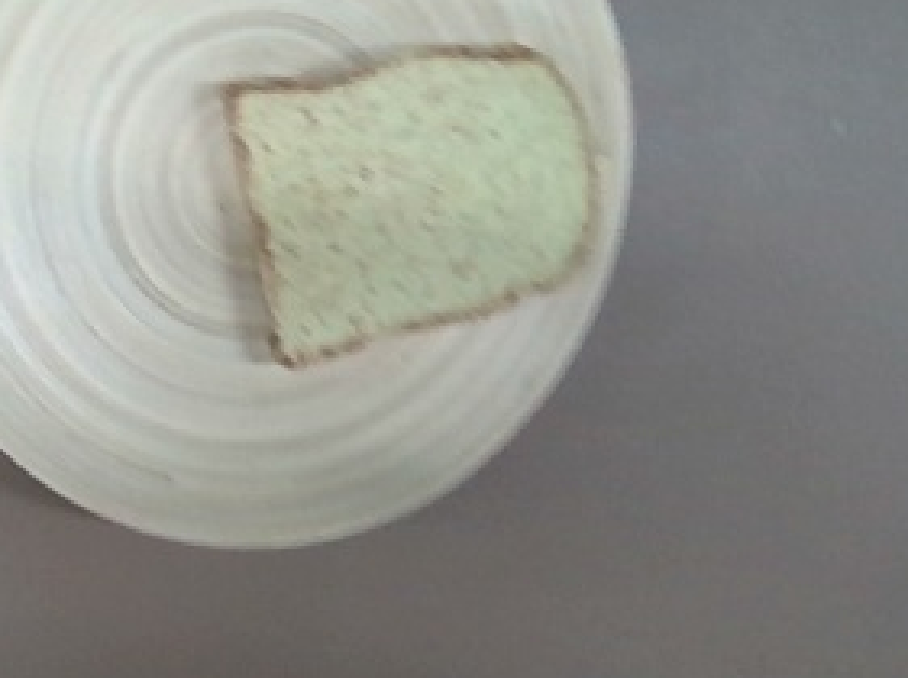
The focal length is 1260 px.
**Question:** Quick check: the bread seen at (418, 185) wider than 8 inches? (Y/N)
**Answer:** N

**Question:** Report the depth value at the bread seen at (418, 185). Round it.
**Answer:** Roughly 20 inches.

